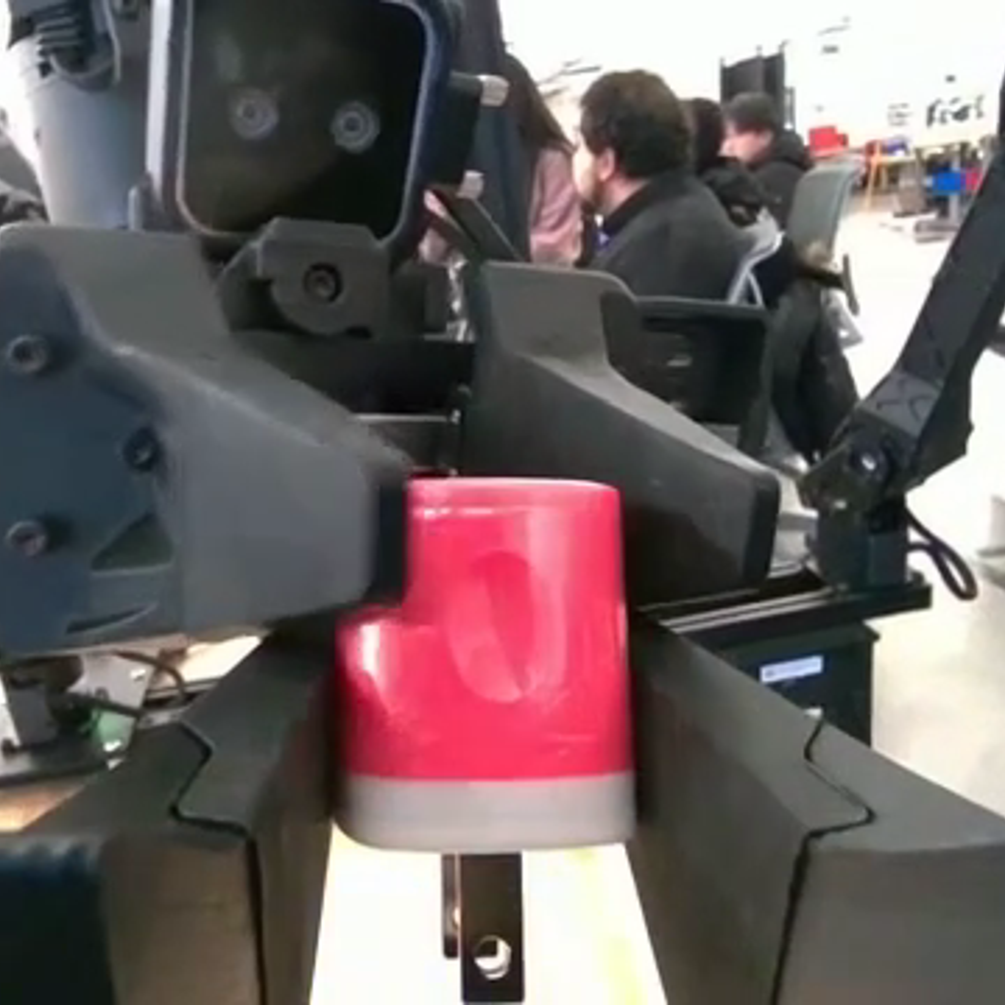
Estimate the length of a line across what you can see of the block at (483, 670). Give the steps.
True size ~ 3.4 cm
Opposite edges: (477, 477), (489, 851)
Apparent size = sqrt((489 - 477)**2 + (851 - 477)**2) = 374 px
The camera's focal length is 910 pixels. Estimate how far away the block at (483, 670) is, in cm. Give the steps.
Distance from the camera = focal length * true size / apparent size = 910 * 3.4 / 374 = 8.3 cm
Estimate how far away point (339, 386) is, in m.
0.163
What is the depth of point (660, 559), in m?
0.098
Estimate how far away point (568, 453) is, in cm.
11.7
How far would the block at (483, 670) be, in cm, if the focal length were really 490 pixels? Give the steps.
Distance from the camera = focal length * true size / apparent size = 490 * 3.4 / 374 = 4.5 cm
